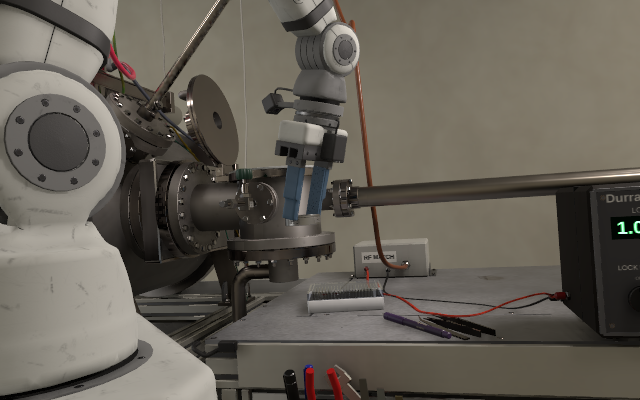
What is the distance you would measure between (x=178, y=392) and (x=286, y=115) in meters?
2.451

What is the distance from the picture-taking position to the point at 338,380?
56.9 cm

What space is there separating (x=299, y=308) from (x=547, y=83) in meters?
2.016

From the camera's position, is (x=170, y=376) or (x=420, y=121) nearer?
(x=170, y=376)

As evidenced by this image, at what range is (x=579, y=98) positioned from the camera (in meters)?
2.336

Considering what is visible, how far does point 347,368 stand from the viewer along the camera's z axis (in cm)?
63.2

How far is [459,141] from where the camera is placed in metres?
2.467

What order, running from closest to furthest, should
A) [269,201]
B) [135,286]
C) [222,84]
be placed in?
[269,201] < [135,286] < [222,84]

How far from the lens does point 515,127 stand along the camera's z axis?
2.404 metres

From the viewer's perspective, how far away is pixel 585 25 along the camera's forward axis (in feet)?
7.640

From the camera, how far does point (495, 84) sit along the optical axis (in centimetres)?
242.6

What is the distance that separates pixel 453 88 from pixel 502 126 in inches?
11.95

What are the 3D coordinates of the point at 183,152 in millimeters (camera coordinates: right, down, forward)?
(-353, -123, 1283)

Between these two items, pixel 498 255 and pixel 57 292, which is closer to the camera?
pixel 57 292

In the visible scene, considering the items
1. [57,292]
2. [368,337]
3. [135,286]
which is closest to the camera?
[57,292]

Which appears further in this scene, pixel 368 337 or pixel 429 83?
pixel 429 83

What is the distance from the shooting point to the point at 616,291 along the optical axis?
0.526 metres

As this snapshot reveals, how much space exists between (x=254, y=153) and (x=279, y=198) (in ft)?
6.233

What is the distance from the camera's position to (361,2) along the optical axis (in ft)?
8.477

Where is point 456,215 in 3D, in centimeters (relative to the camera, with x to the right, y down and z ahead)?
(68.0, 7.7, 247.2)

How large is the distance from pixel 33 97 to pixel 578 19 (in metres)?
2.576

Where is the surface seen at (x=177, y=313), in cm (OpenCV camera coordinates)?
(-39.2, 31.2, 136.4)

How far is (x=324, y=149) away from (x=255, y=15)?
2.292 meters
